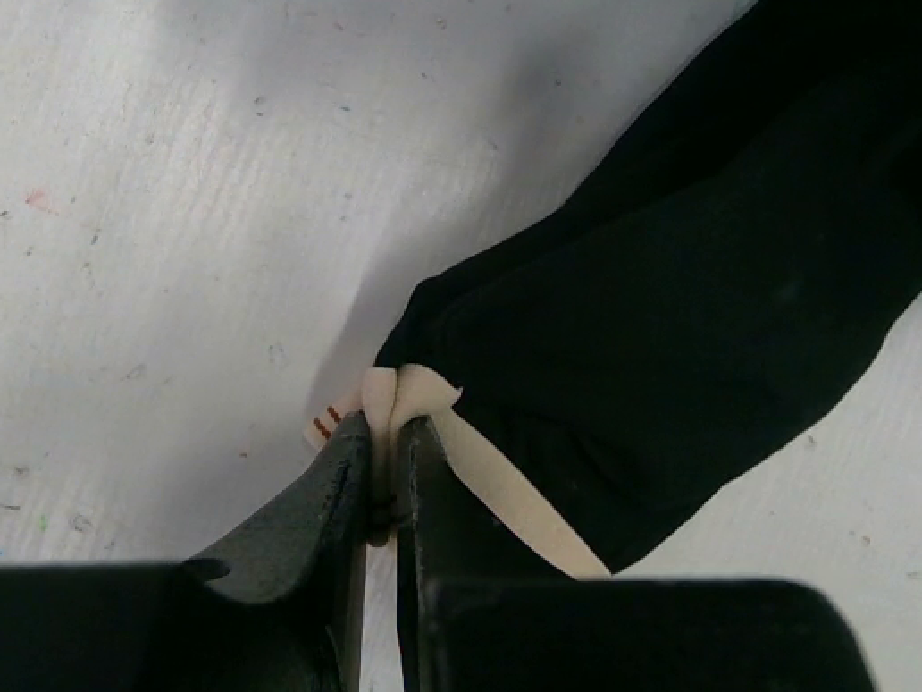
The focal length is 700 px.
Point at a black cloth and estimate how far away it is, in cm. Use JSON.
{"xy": [662, 333], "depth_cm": 15.3}
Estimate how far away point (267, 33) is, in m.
0.147
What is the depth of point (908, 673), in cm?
20.5
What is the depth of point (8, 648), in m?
0.031
